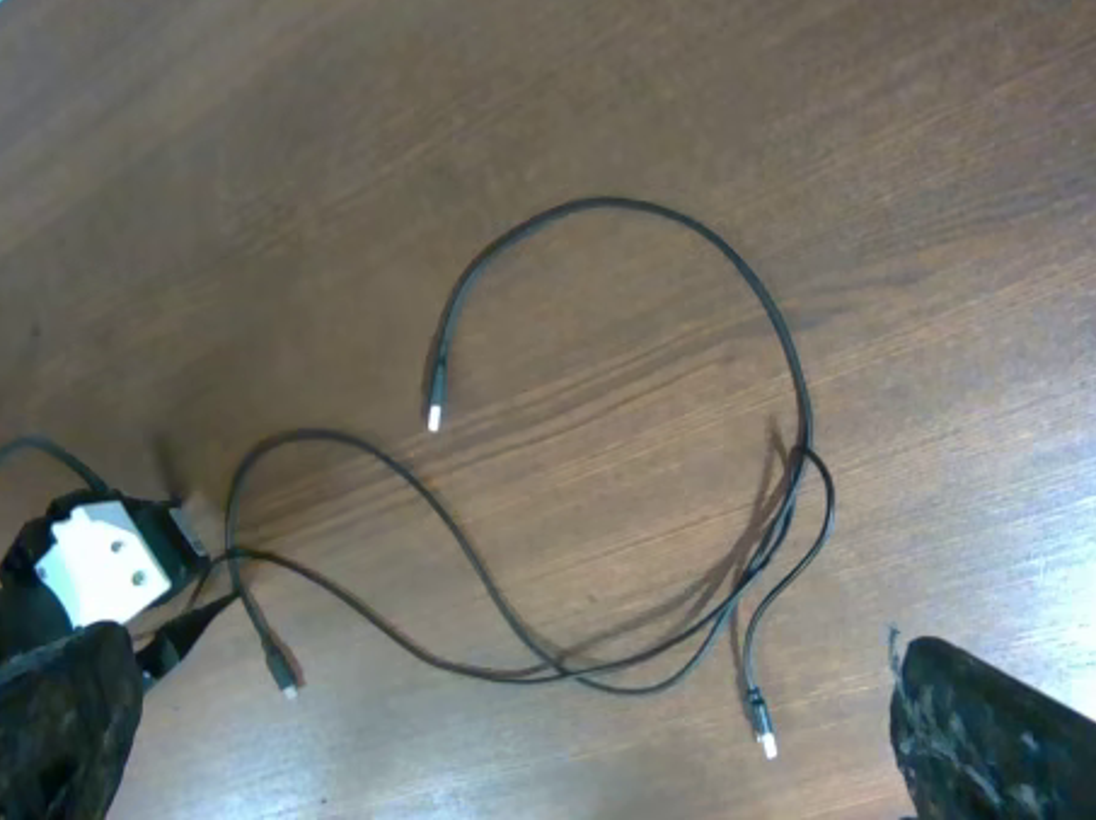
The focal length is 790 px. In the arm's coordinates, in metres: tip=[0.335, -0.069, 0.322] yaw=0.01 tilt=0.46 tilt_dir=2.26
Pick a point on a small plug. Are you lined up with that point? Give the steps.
Small plug: pixel (753, 697)
Going straight down, the gripper lands at: (713, 404)
Error right in the image ~ 0.024 m
Error up in the image ~ -0.156 m
Image right, in the arm's axes = (cos(yaw), sin(yaw)) = (cos(0.01), sin(0.01)) = (1.000, 0.010)
Image up, in the arm's axes = (-sin(yaw), cos(yaw)) = (-0.010, 1.000)
Move = error right * image right + error up * image up = 0.024 * (1.000, 0.010) + (-0.156) * (-0.010, 1.000) = (0.026, -0.156) m
New position = tip + move = (0.335, -0.069) + (0.026, -0.156) = (0.361, -0.225) m
Distance to move = sqrt(0.026**2 + (-0.156)**2) = 0.158 m
Lined up (within 0.02 m)? 0.158 >= 0.02, so no
